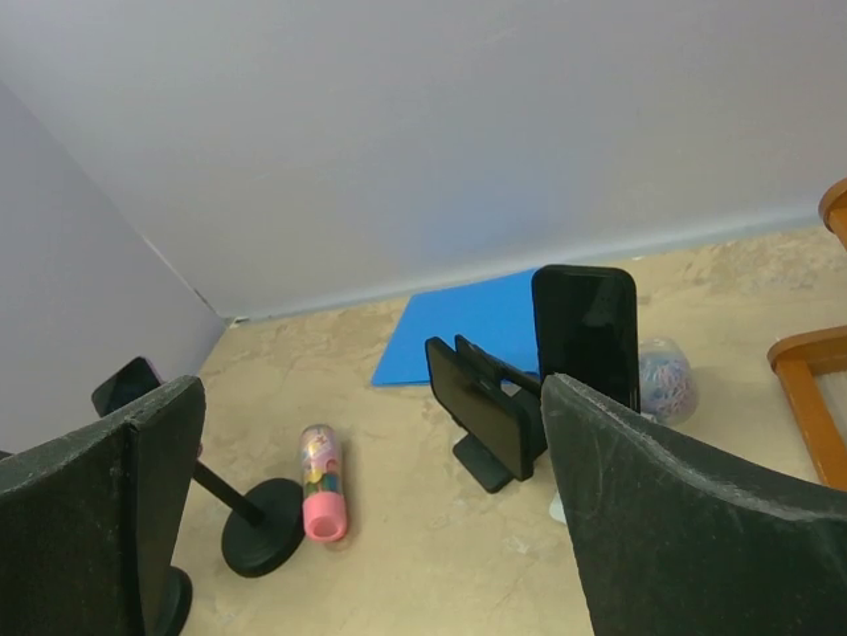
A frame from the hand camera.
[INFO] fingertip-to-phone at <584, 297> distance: 29 centimeters
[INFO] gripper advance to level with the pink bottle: 13 centimeters
